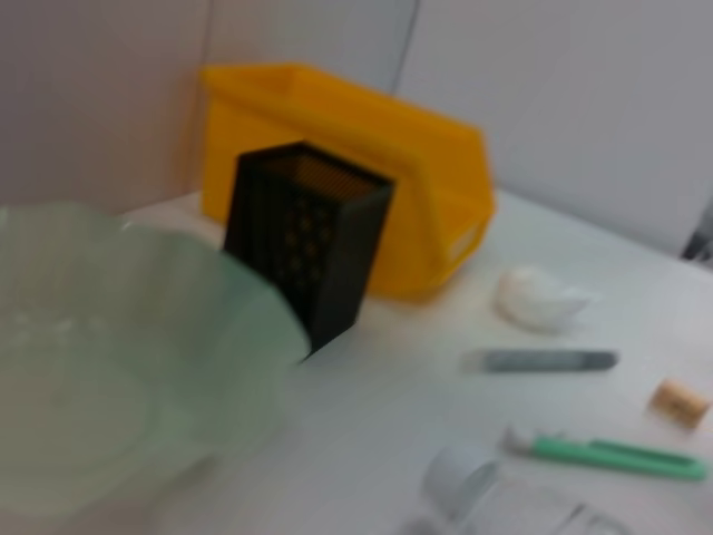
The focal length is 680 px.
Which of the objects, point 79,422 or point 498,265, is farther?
point 498,265

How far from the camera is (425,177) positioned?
45.0cm

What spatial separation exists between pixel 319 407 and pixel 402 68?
0.618 m

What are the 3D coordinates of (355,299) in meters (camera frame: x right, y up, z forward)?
(0.005, -0.019, 0.450)

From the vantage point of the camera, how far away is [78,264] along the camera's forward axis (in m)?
0.382

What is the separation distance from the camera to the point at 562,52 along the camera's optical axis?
0.793 meters

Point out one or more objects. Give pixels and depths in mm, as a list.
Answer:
- knife (613, 455): 393 mm

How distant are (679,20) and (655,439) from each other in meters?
0.505

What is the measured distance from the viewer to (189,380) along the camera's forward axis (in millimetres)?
354

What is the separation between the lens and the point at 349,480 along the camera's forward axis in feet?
1.088

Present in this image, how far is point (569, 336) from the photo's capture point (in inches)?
21.13

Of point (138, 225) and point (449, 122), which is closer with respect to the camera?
point (138, 225)

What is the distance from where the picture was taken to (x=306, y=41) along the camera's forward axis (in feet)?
2.135

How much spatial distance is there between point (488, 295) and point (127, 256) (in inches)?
11.86

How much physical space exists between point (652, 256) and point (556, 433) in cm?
43.6

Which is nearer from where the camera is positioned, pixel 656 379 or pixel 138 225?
pixel 138 225

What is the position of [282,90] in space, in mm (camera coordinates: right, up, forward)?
(-58, 157, 594)

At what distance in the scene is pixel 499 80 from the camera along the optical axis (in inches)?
32.86
